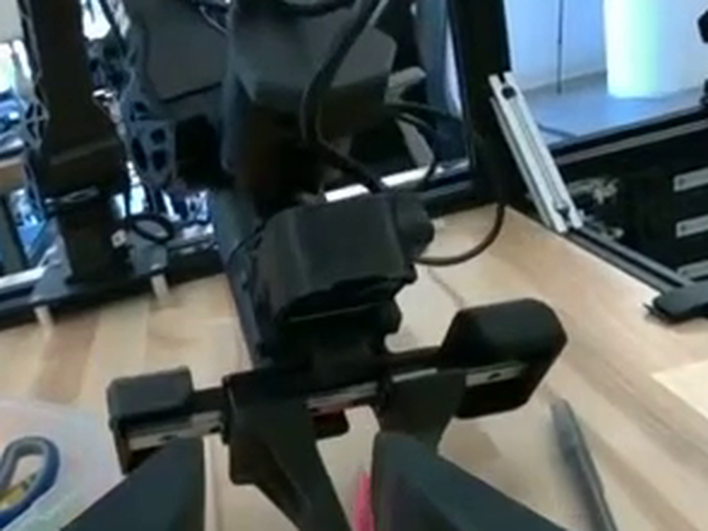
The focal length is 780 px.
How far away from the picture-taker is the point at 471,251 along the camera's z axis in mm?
624

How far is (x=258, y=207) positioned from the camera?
0.34 m

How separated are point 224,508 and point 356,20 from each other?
222mm

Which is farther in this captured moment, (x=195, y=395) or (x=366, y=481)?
(x=366, y=481)

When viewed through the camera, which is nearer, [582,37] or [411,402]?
[411,402]

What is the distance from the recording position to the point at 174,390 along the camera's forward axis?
0.29 meters

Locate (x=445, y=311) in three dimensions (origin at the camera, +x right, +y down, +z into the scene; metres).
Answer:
(0.058, 0.031, 0.531)

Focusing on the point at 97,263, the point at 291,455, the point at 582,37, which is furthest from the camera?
the point at 582,37

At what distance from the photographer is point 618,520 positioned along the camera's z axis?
1.030 feet

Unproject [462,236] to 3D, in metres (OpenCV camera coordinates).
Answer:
(0.084, -0.022, 0.656)

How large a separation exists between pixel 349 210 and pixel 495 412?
13.3 cm

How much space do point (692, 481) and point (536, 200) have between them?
333 millimetres

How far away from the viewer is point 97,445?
381 mm

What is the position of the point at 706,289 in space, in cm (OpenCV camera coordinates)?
(19.3, 1.5, 46.9)

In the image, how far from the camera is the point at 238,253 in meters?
0.35

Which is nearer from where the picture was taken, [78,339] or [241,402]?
[241,402]

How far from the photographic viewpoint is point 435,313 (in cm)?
52.9

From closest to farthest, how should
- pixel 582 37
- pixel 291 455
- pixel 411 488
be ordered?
pixel 411 488, pixel 291 455, pixel 582 37

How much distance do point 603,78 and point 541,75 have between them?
27.7 centimetres

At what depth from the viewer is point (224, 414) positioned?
0.30m

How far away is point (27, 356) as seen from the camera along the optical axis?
59.3 cm

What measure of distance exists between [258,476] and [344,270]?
0.306 feet

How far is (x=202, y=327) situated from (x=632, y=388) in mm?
307
